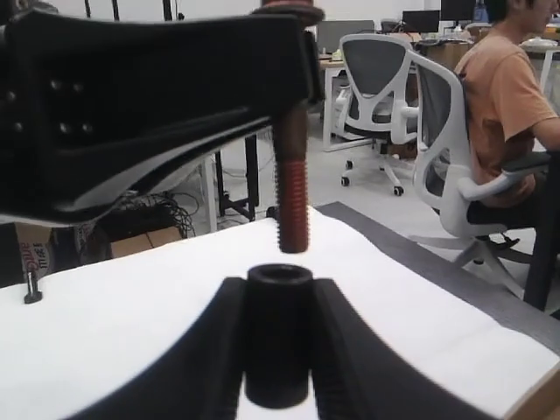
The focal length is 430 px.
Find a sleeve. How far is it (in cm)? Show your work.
Location: (520, 102)
Edge pixels: (501, 62), (531, 127)
Apparent span = sqrt((531 - 501)^2 + (127 - 62)^2) = 72 px
Physical span ≈ 21.7 cm
Distance from the camera = focal length * physical span / apparent span = 430 * 21.7 / 72 = 129.6 cm
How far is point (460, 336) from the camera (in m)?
0.505
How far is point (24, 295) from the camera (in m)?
0.600
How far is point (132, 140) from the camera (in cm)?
11.4
